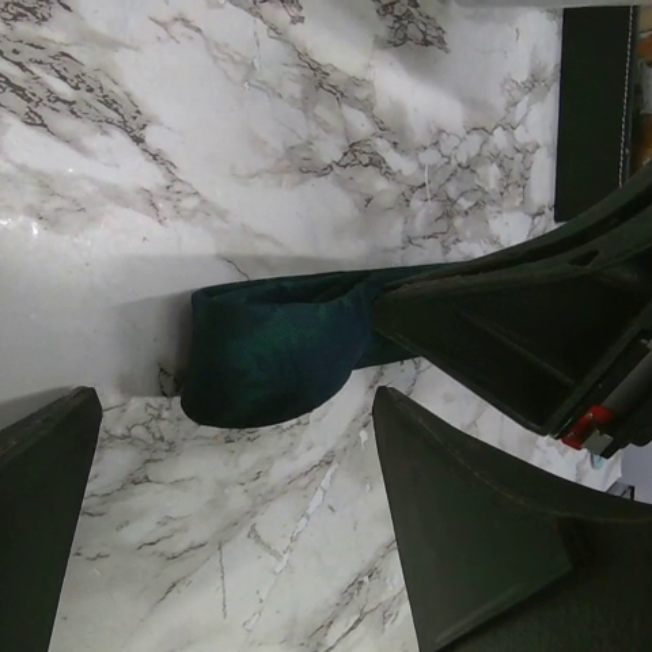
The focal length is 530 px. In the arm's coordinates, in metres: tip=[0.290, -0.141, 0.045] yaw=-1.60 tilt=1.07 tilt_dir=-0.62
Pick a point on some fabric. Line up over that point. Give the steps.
Fabric: pixel (277, 342)
Spot straight below the gripper: (210, 395)
Gap right in the picture: about 0.015 m
Gap up in the picture: about 0.015 m
Picture right, in the arm's axes = (cos(yaw), sin(yaw)) = (cos(-1.60), sin(-1.60)) = (-0.029, -1.000)
Picture up, in the arm's axes = (-sin(yaw), cos(yaw)) = (1.000, -0.029)
Move = gap right * picture right + gap up * picture up = 0.015 * (-0.029, -1.000) + 0.015 * (1.000, -0.029) = (0.015, -0.015) m
Target = tip + move = (0.290, -0.141) + (0.015, -0.015) = (0.305, -0.156) m
Length of the move = sqrt(0.015^2 + (-0.015)^2) = 0.021 m
Lined up to begin with (within 0.02 m)? 0.021 >= 0.02, so no
